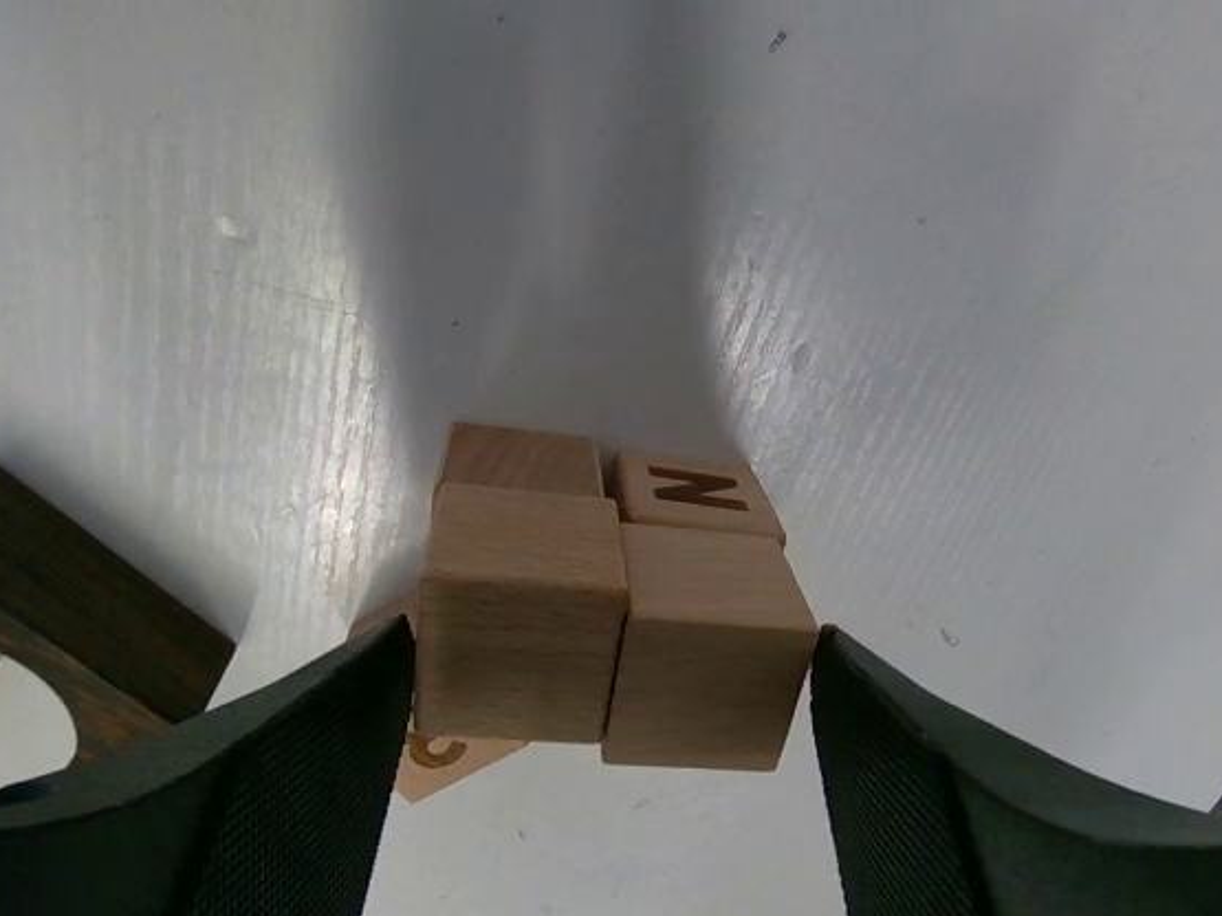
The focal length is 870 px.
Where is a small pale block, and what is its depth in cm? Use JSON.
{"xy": [721, 628], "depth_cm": 12.6}
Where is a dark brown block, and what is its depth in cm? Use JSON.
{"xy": [36, 593], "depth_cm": 15.6}
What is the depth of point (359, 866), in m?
0.122
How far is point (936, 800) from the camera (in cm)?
8.5
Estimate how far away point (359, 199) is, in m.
0.148
